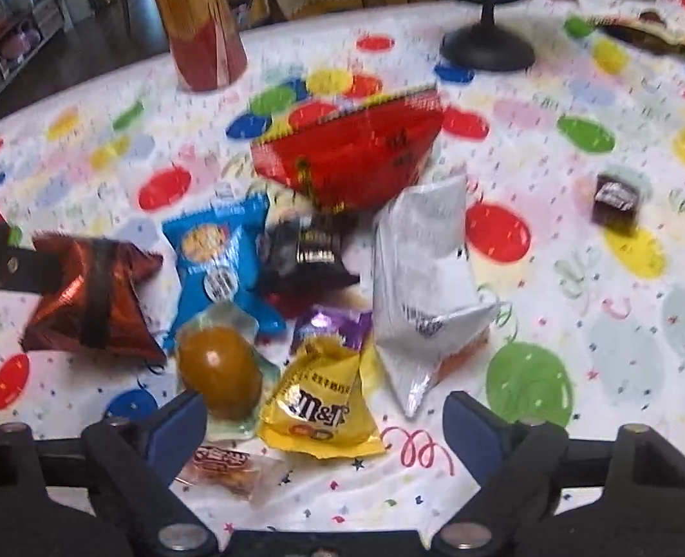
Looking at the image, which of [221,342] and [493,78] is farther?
[493,78]

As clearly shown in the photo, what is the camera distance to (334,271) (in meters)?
0.239

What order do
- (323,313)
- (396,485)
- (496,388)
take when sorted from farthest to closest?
(323,313) → (496,388) → (396,485)

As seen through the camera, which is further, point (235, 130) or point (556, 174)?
point (235, 130)

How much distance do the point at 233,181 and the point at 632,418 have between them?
30.1 centimetres

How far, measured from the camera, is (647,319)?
0.225 metres

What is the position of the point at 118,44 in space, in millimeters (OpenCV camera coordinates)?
(-1565, -1663, 2844)

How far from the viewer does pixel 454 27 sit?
0.479 meters

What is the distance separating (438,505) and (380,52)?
422 millimetres

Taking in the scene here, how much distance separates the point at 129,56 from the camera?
2635 millimetres

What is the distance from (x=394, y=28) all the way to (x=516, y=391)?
437 mm

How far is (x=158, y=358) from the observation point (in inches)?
9.81

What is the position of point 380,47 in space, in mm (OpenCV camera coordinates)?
(41, -240, 461)

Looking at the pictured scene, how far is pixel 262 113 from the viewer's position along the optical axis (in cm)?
40.2

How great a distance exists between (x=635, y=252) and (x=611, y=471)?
233 mm

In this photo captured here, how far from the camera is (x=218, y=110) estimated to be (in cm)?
42.0

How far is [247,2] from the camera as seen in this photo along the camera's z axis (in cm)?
248.4

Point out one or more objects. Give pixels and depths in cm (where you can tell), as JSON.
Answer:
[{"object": "yellow candy bag", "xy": [320, 408]}, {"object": "egg pouch", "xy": [221, 370], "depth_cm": 21.2}, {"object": "silver packet", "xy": [421, 292], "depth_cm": 22.7}]
